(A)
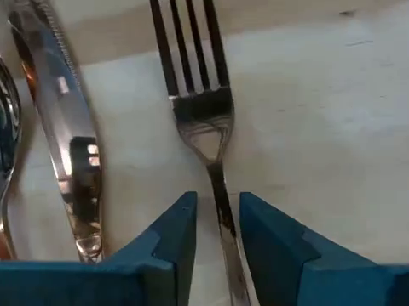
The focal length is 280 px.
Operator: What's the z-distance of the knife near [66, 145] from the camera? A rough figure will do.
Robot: The knife near [66, 145] lies at roughly 10cm from the camera.
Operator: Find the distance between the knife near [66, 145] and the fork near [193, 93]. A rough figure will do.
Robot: The 3D distance between the knife near [66, 145] and the fork near [193, 93] comes to 5cm.
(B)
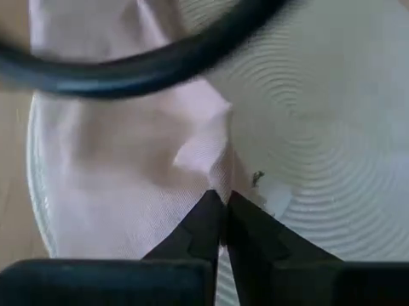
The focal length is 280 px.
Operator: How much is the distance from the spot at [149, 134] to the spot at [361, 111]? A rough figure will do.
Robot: A string stretched from the spot at [149, 134] to the spot at [361, 111] would measure 17cm.
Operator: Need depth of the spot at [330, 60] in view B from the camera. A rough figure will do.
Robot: From the look of it, the spot at [330, 60] in view B is 24cm from the camera.
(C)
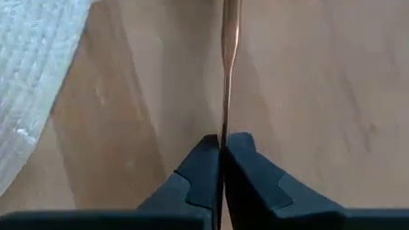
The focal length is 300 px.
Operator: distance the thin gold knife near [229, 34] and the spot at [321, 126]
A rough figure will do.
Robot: The direct distance between the thin gold knife near [229, 34] and the spot at [321, 126] works out to 5cm.
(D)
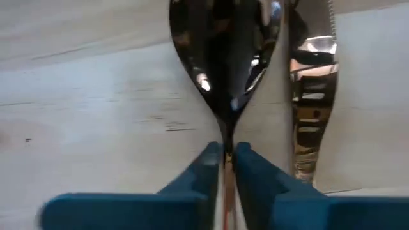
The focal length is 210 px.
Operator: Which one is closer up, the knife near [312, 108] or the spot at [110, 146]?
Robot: Between the knife near [312, 108] and the spot at [110, 146], the one that comes first in depth is the knife near [312, 108].
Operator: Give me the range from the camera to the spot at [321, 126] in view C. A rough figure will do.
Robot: From where the picture was taken, the spot at [321, 126] in view C is about 10cm away.
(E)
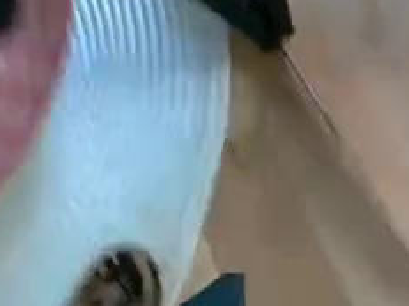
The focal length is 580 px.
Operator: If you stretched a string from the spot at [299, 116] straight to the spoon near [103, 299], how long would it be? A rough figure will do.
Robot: The spot at [299, 116] and the spoon near [103, 299] are 11cm apart.
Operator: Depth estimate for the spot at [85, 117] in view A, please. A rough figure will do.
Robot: The depth of the spot at [85, 117] in view A is 10cm.
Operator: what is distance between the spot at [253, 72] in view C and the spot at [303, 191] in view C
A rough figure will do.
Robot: The Euclidean distance from the spot at [253, 72] in view C to the spot at [303, 191] in view C measures 5cm.
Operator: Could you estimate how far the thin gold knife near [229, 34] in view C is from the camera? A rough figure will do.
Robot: The range from the camera to the thin gold knife near [229, 34] in view C is 11cm.
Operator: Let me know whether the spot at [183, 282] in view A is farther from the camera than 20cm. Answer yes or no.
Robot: No.
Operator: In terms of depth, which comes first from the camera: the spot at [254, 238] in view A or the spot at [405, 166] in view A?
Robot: Weighing the spot at [254, 238] in view A against the spot at [405, 166] in view A for camera distance, the nearer is the spot at [254, 238] in view A.
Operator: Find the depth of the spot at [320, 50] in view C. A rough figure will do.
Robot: The spot at [320, 50] in view C sits 10cm from the camera.
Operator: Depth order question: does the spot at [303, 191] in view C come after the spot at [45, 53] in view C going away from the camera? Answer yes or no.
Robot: No.
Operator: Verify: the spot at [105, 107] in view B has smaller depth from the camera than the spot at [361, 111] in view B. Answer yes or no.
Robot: Yes.
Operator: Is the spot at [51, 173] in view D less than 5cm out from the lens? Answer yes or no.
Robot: No.
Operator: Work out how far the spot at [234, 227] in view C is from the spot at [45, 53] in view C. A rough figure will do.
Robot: Measured in 3D, the distance from the spot at [234, 227] in view C to the spot at [45, 53] in view C is 10cm.
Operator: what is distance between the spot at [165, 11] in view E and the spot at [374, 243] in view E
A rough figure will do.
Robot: Taking depth into account, the spot at [165, 11] in view E and the spot at [374, 243] in view E are 14cm apart.
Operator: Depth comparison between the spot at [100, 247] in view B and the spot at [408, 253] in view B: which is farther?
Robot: Of the spot at [100, 247] in view B and the spot at [408, 253] in view B, the more remote from the camera is the spot at [408, 253] in view B.
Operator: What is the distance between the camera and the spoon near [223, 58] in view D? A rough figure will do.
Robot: The camera sees the spoon near [223, 58] in view D at a depth of 8cm.
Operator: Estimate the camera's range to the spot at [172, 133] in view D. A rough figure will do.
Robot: The distance from the camera to the spot at [172, 133] in view D comes out to 10cm.
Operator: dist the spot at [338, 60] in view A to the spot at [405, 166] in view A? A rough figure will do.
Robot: The distance separating the spot at [338, 60] in view A and the spot at [405, 166] in view A is roughly 5cm.
